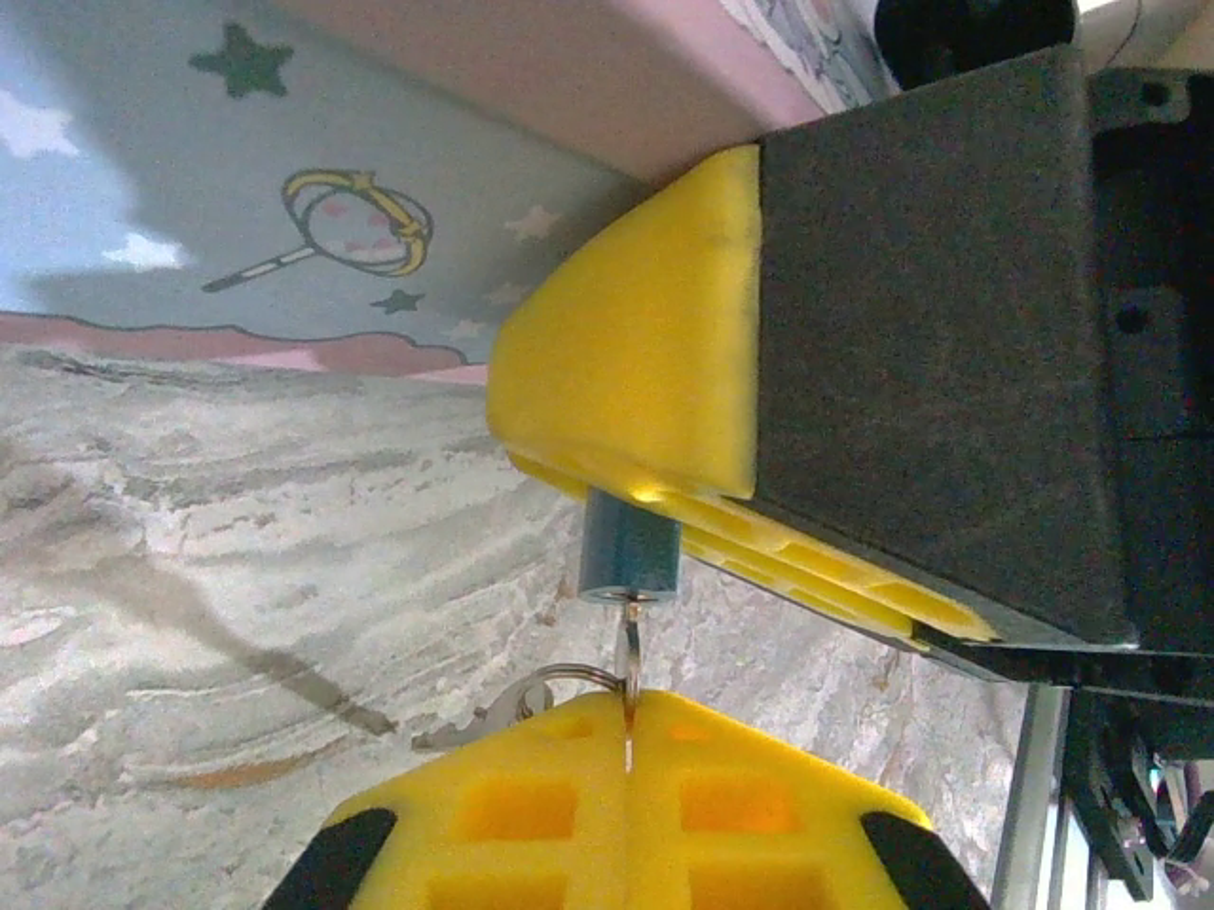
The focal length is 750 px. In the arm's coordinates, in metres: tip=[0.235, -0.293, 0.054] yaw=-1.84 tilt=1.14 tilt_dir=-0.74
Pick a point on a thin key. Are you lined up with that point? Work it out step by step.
Thin key: pixel (528, 696)
Where the gripper would land, going straight down: (626, 736)
Offset right in the image ≈ 0.015 m, ignoring height (the point only appears left of the landing spot because of the viewpoint)
Offset up in the image ≈ 0.011 m
Image right, in the arm's axes = (cos(yaw), sin(yaw)) = (cos(-1.84), sin(-1.84)) = (-0.266, -0.964)
Image up, in the arm's axes = (-sin(yaw), cos(yaw)) = (0.964, -0.266)
Move = offset right · image right + offset up · image up = 0.015 · (-0.266, -0.964) + 0.011 · (0.964, -0.266) = (0.007, -0.017) m
New position = tip + move = (0.235, -0.293) + (0.007, -0.017) = (0.242, -0.310) m
Distance to move = √(0.007² + (-0.017)²) = 0.018 m
Lined up (within 0.02 m)? 0.018 < 0.02, so yes
